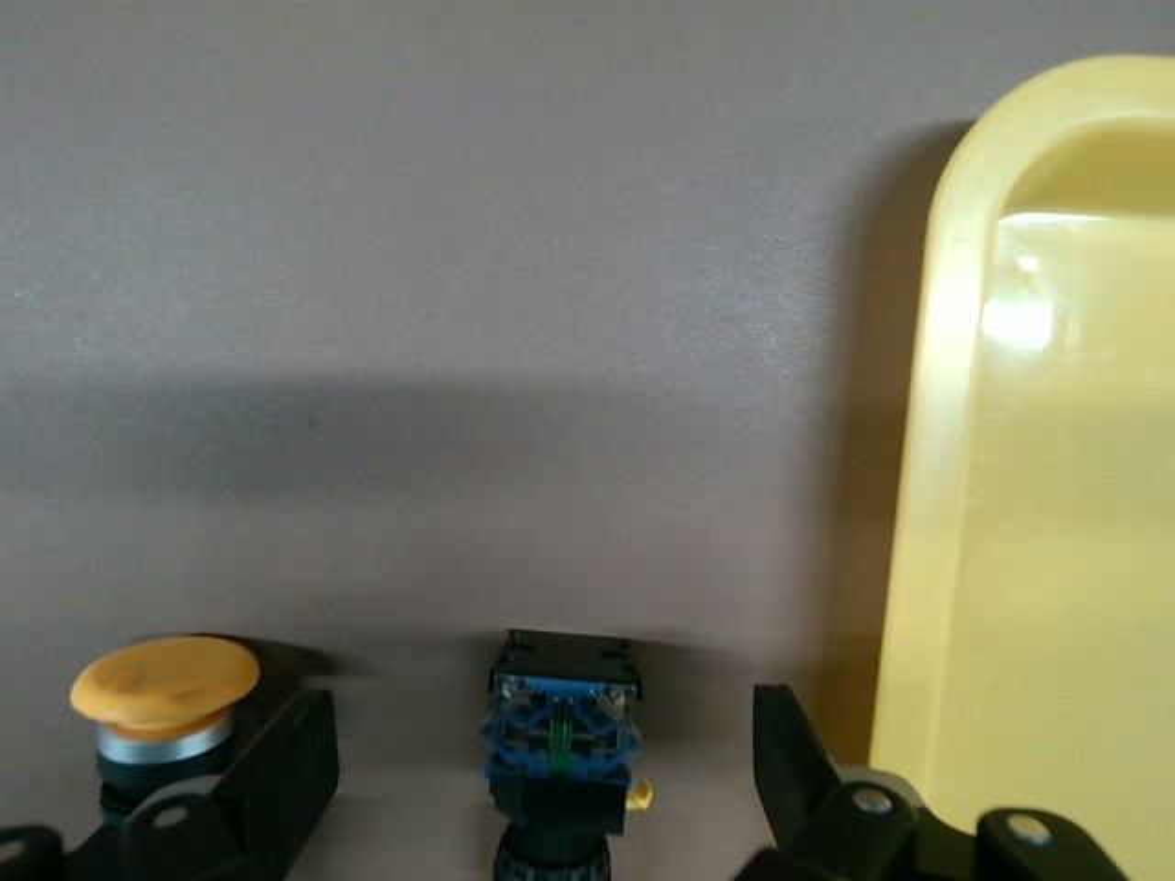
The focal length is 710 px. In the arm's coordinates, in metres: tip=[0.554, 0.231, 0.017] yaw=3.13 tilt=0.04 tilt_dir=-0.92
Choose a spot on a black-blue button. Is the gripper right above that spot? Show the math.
Black-blue button: at (560, 725)
Going straight down, the gripper lands at: (544, 701)
Gap right in the picture ≈ 0.004 m
Gap up in the picture ≈ -0.004 m
Picture right, in the arm's axes = (cos(yaw), sin(yaw)) = (cos(3.13), sin(3.13)) = (-1.000, 0.012)
Picture up, in the arm's axes = (-sin(yaw), cos(yaw)) = (-0.012, -1.000)
Move = gap right · picture right + gap up · picture up = 0.004 · (-1.000, 0.012) + (-0.004) · (-0.012, -1.000) = (-0.004, 0.004) m
New position = tip + move = (0.554, 0.231) + (-0.004, 0.004) = (0.550, 0.235) m
Length of the move = √((-0.004)² + 0.004²) = 0.006 m
Lined up (within 0.02 m)? 0.006 < 0.02, so yes
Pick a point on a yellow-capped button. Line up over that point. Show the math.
Yellow-capped button: at (162, 685)
Going straight down, the gripper lands at: (544, 701)
Gap right in the picture ≈ -0.087 m
Gap up in the picture ≈ 0.005 m
Picture right, in the arm's axes = (cos(yaw), sin(yaw)) = (cos(3.13), sin(3.13)) = (-1.000, 0.012)
Picture up, in the arm's axes = (-sin(yaw), cos(yaw)) = (-0.012, -1.000)
Move = gap right · picture right + gap up · picture up = -0.087 · (-1.000, 0.012) + 0.005 · (-0.012, -1.000) = (0.087, -0.006) m
New position = tip + move = (0.554, 0.231) + (0.087, -0.006) = (0.641, 0.225) m
Length of the move = √(0.087² + (-0.006)²) = 0.087 m
Lined up before moving (within 0.02 m)? 0.087 ≥ 0.02, so no
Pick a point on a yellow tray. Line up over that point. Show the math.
Yellow tray: at (1027, 551)
Going straight down, the gripper lands at: (544, 701)
Gap right in the picture ≈ 0.124 m
Gap up in the picture ≈ 0.028 m
Picture right, in the arm's axes = (cos(yaw), sin(yaw)) = (cos(3.13), sin(3.13)) = (-1.000, 0.012)
Picture up, in the arm's axes = (-sin(yaw), cos(yaw)) = (-0.012, -1.000)
Move = gap right · picture right + gap up · picture up = 0.124 · (-1.000, 0.012) + 0.028 · (-0.012, -1.000) = (-0.124, -0.027) m
New position = tip + move = (0.554, 0.231) + (-0.124, -0.027) = (0.430, 0.204) m
Length of the move = √((-0.124)² + (-0.027)²) = 0.127 m
Lined up before moving (within 0.02 m)? 0.127 ≥ 0.02, so no
